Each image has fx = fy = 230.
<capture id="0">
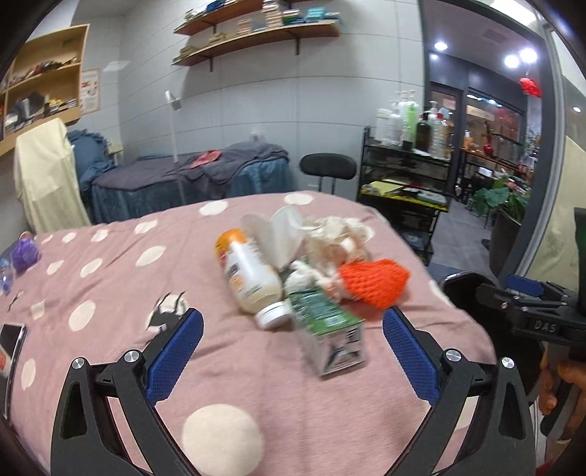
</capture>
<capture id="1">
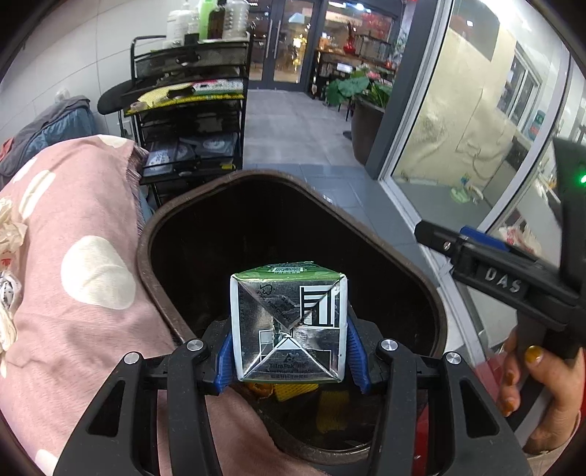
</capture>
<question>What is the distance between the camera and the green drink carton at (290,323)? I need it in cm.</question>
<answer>8.3 cm.</answer>
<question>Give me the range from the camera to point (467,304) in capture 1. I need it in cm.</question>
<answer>93.6 cm.</answer>
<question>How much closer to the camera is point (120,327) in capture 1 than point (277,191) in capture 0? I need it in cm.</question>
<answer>105.4 cm.</answer>
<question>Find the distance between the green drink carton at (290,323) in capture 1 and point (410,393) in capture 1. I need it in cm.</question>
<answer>5.1 cm.</answer>
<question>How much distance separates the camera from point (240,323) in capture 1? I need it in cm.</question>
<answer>8.3 cm.</answer>
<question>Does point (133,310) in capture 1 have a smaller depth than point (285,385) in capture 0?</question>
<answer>Yes.</answer>
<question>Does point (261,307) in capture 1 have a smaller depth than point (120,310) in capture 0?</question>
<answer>Yes.</answer>
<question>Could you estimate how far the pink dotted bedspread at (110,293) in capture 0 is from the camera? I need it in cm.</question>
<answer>28.8 cm.</answer>
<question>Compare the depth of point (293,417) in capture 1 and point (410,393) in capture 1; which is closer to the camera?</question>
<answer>Point (410,393) in capture 1.</answer>
